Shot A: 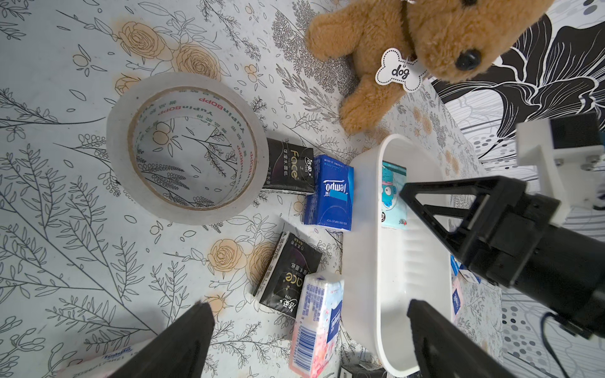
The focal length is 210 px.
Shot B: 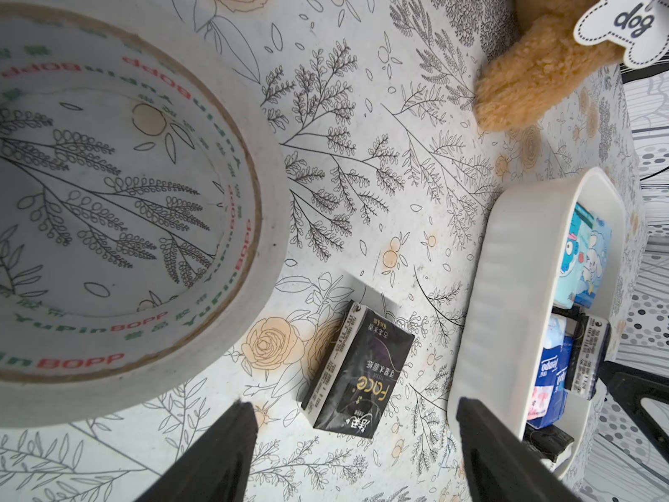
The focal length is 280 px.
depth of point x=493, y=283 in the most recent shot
22.0 centimetres

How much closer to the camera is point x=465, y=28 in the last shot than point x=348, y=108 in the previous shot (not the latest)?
8.7 centimetres

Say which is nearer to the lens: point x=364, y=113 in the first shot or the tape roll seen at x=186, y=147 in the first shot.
The tape roll seen at x=186, y=147 in the first shot

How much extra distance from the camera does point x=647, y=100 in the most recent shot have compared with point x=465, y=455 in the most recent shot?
33.3 centimetres

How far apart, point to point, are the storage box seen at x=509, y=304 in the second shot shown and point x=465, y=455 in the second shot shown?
16.1 centimetres

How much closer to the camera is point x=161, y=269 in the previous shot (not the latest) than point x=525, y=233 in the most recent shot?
4.2 centimetres

